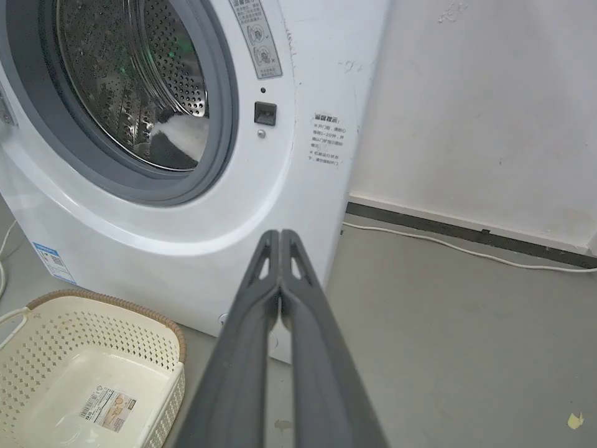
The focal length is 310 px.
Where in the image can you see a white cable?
(3, 280)

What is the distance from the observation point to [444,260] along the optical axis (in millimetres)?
845

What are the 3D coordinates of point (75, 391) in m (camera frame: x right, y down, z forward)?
(-0.398, 0.301, 0.503)

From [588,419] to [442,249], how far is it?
1.447 ft

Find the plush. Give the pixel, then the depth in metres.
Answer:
(181, 140), 0.511 metres

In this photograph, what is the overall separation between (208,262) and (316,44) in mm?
319

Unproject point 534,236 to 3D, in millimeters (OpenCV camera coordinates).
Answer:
(617, 32, 838)

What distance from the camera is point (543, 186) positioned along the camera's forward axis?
2.525 ft

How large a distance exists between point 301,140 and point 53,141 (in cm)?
38.4

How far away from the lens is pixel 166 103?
494 mm

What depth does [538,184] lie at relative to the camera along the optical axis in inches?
30.31

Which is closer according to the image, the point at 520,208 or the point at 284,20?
the point at 284,20

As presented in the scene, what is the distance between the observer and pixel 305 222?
347 mm

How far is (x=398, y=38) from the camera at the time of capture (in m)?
0.677

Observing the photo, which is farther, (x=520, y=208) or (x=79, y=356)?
(x=520, y=208)

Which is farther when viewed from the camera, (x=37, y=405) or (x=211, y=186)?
(x=37, y=405)

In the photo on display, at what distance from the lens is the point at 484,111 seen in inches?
28.04

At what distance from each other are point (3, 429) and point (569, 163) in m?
1.205

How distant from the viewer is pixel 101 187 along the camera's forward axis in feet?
1.454
